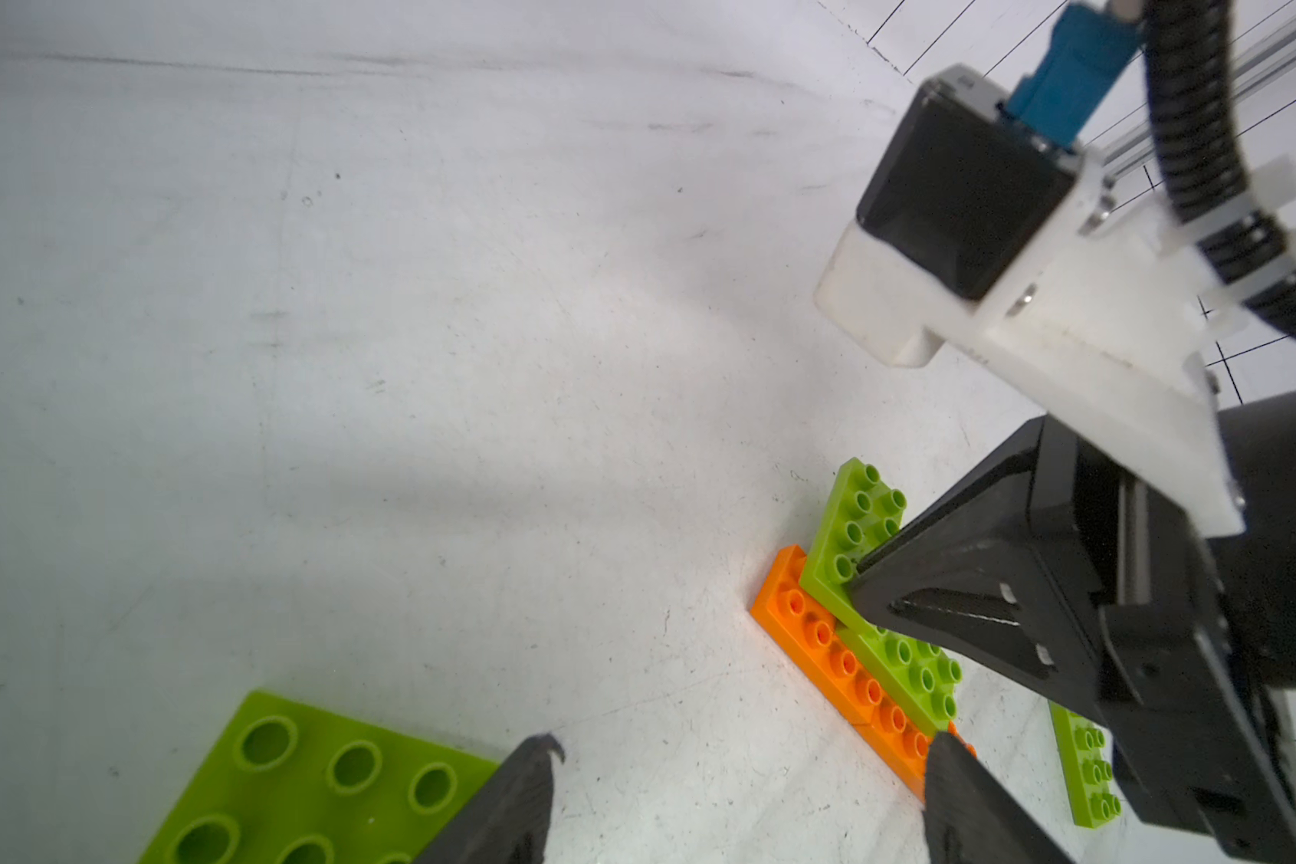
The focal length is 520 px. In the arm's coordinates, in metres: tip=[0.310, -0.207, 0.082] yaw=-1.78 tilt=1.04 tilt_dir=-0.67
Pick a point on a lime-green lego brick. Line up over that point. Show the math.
Lime-green lego brick: pixel (313, 803)
Spot straight below the gripper: (568, 735)
Error right in the picture ≈ -0.056 m
Error up in the picture ≈ -0.009 m
Picture right, in the arm's axes = (cos(yaw), sin(yaw)) = (cos(-1.78), sin(-1.78)) = (-0.208, -0.978)
Picture up, in the arm's axes = (-sin(yaw), cos(yaw)) = (0.978, -0.208)
Move = error right × picture right + error up × picture up = -0.056 × (-0.208, -0.978) + (-0.009) × (0.978, -0.208) = (0.003, 0.057) m
New position = tip + move = (0.310, -0.207) + (0.003, 0.057) = (0.313, -0.150) m
Length of the move = √(0.003² + 0.057²) = 0.057 m
Lined up already (within 0.02 m)? 0.057 ≥ 0.02, so no
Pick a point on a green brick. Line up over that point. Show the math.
Green brick: pixel (864, 506)
Spot straight below the gripper: (568, 735)
Error right in the picture ≈ 0.106 m
Error up in the picture ≈ 0.077 m
Picture right, in the arm's axes = (cos(yaw), sin(yaw)) = (cos(-1.78), sin(-1.78)) = (-0.208, -0.978)
Picture up, in the arm's axes = (-sin(yaw), cos(yaw)) = (0.978, -0.208)
Move = error right × picture right + error up × picture up = 0.106 × (-0.208, -0.978) + 0.077 × (0.978, -0.208) = (0.053, -0.120) m
New position = tip + move = (0.310, -0.207) + (0.053, -0.120) = (0.363, -0.327) m
Length of the move = √(0.053² + (-0.120)²) = 0.131 m
Lined up already (within 0.02 m)? 0.131 ≥ 0.02, so no
